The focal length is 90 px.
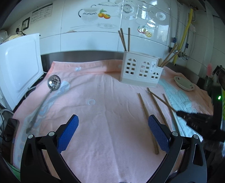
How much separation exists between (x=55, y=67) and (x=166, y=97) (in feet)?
1.910

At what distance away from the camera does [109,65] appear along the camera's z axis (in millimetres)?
442

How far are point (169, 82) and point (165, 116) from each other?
352 millimetres

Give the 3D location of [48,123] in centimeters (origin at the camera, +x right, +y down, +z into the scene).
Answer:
(-17.5, 8.6, 17.1)

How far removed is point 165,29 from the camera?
15.19 inches

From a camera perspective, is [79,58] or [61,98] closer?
[61,98]

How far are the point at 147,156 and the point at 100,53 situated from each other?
0.469 meters

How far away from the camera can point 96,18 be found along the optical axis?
32.5 cm

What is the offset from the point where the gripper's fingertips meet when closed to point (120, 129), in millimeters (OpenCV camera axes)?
(18, 60, 70)

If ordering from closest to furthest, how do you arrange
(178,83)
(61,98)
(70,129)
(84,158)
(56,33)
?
(70,129) < (84,158) < (61,98) < (56,33) < (178,83)

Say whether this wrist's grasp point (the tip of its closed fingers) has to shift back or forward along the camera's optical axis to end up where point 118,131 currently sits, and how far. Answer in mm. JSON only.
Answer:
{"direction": "forward", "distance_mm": 63}

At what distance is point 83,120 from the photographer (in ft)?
0.678

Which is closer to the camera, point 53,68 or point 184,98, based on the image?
point 184,98

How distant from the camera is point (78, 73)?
0.404m

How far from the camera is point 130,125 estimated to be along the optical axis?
0.213 m

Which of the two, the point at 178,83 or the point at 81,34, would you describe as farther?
the point at 178,83

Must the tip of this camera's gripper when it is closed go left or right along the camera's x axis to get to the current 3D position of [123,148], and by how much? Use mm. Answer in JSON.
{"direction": "right", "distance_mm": 22}

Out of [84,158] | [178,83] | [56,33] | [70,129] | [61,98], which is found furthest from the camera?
[178,83]

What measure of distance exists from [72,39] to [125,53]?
0.989ft

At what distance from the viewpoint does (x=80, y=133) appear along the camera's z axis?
175 mm

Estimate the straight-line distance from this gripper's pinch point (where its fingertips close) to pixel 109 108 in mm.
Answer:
125

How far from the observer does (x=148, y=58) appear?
317 mm

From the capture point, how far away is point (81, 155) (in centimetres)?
13.1

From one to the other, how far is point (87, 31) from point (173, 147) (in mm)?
512

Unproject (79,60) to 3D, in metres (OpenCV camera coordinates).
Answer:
(-0.185, -0.164, 0.426)

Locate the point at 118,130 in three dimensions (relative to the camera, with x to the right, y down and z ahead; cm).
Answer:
(1.2, 9.7, 19.6)

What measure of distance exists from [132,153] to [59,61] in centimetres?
51.2
